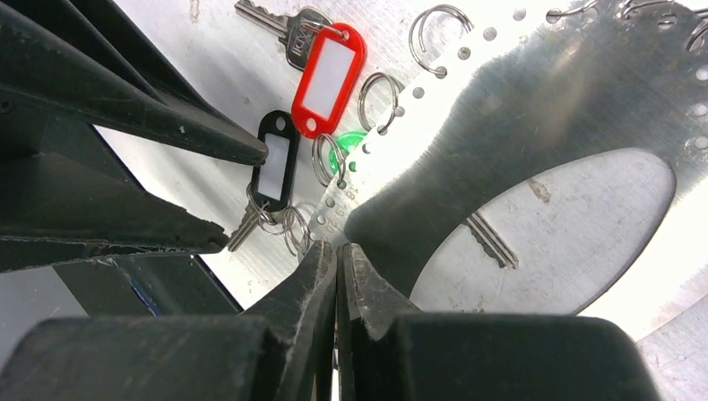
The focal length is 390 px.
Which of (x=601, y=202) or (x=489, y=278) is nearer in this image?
(x=601, y=202)

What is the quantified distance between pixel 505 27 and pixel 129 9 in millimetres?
192

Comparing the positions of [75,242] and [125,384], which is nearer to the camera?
[125,384]

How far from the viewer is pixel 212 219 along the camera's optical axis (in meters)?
0.21

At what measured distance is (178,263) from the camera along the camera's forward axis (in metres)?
0.23

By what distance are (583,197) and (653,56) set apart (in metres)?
0.05

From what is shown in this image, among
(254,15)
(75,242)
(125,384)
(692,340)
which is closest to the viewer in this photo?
(125,384)

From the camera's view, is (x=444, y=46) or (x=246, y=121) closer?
(x=444, y=46)

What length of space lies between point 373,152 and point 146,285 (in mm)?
188

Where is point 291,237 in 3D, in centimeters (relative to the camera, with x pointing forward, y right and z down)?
(19.1, -3.1, 1.8)

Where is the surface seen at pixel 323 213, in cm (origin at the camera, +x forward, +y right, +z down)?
(17.8, -1.4, 0.6)

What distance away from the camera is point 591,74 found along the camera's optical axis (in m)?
0.12

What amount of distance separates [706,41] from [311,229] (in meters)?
0.15

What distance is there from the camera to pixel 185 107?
0.12 metres

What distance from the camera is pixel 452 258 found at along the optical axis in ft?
0.52

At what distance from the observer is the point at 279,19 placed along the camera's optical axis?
0.17 metres

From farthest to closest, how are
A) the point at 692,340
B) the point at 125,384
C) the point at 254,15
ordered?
the point at 254,15 > the point at 692,340 > the point at 125,384

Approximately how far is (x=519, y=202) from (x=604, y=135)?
0.03 metres

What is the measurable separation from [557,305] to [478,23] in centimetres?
10.5

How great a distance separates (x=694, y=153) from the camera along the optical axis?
0.385ft

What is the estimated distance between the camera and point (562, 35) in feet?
0.40

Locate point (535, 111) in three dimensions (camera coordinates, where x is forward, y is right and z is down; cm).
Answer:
(13.1, 6.1, -3.0)

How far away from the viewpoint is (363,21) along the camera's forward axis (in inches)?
5.97
